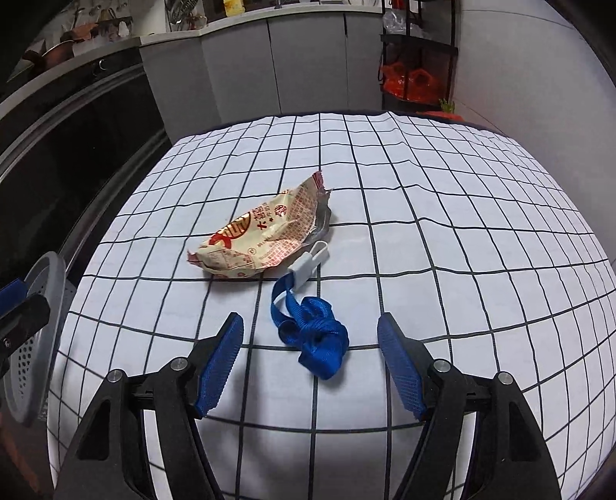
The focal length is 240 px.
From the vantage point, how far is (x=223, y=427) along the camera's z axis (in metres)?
0.101

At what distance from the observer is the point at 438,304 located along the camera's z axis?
131mm

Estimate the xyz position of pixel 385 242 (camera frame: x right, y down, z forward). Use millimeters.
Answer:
(54, -14, 164)

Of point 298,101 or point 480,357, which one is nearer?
point 480,357

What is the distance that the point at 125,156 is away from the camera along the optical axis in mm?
496

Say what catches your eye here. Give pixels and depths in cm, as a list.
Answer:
- wrapper [266, 242]: 16.7 cm
- blue strap [314, 339]: 10.6 cm

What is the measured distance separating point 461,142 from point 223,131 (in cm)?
38.7

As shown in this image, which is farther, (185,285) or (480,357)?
(185,285)

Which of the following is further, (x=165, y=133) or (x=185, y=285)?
(x=165, y=133)

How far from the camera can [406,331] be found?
0.124m

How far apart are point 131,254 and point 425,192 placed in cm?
29.4

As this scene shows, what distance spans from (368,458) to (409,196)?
0.201 metres

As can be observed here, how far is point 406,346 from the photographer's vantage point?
86mm

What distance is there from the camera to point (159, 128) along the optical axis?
0.624 metres

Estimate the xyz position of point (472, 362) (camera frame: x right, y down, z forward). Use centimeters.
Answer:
(9.6, 6.0, 10.7)

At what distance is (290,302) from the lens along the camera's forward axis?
12.7 centimetres

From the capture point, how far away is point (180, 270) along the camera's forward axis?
6.67 inches

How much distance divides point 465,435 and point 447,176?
0.241 m
